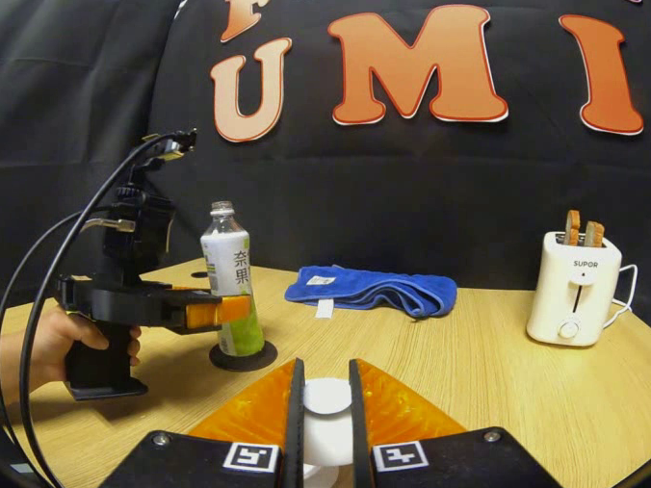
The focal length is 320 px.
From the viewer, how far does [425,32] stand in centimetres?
43.9

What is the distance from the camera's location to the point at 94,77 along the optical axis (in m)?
0.676

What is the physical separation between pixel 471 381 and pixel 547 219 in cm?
36.1

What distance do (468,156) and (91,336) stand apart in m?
0.604

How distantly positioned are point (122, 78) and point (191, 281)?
34.30 inches

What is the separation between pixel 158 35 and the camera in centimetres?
82.1

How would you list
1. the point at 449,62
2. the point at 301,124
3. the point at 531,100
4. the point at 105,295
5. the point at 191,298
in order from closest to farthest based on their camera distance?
1. the point at 105,295
2. the point at 191,298
3. the point at 531,100
4. the point at 449,62
5. the point at 301,124

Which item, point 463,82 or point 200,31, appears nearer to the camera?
point 463,82

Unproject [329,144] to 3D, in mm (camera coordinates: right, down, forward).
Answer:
(10, -240, 625)

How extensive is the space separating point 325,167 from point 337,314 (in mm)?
349

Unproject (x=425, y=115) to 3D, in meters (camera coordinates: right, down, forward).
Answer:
(0.188, -0.270, 0.508)

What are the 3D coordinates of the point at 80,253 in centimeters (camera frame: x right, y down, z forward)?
(-86.3, 5.5, 82.7)

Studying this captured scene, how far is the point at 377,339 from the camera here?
0.425 meters

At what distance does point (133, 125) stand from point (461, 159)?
3.401 feet

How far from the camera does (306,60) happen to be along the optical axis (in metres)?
0.583

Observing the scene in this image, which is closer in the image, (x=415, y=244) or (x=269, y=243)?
(x=415, y=244)

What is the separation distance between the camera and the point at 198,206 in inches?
33.60

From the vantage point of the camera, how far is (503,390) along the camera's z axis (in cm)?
25.8

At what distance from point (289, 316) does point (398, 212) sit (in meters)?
0.308

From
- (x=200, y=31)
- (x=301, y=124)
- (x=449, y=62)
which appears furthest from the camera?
(x=200, y=31)

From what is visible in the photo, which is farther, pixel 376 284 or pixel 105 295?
pixel 376 284

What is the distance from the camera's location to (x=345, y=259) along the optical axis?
0.690 meters

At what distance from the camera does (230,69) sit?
683 mm
